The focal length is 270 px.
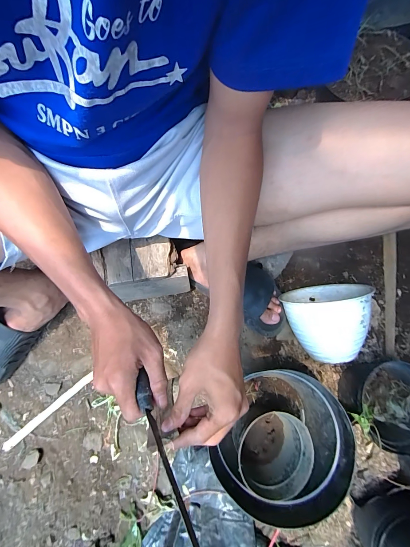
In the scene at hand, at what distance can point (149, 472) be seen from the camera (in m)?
0.56

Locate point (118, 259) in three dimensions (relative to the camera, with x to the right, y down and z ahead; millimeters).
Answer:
(-161, -25, 497)

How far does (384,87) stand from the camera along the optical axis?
0.58m

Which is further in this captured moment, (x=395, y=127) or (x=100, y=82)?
(x=395, y=127)

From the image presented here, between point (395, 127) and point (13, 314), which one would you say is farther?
point (13, 314)

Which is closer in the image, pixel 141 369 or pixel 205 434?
pixel 205 434

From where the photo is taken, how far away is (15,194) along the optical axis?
0.28 meters

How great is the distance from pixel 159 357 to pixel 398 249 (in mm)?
645

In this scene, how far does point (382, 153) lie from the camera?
29.8cm

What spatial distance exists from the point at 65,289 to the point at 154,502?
0.51 m

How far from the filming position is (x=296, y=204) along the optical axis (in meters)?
0.35

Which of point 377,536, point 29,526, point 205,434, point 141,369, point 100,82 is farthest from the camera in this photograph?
point 29,526

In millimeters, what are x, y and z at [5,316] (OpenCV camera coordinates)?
(-386, 83, 518)

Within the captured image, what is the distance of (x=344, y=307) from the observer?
48.5cm

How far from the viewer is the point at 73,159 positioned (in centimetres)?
30.4

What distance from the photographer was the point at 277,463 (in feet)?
1.67

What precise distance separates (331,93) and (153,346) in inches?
26.68

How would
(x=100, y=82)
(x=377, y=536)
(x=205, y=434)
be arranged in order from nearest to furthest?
(x=100, y=82) < (x=205, y=434) < (x=377, y=536)

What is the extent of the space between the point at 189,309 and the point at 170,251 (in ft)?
0.54

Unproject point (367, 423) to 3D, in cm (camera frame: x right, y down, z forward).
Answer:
(28.9, 26.6, 47.5)

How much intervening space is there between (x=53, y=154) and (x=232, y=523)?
700 mm

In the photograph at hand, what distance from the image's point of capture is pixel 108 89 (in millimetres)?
214

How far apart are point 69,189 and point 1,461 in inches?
22.75
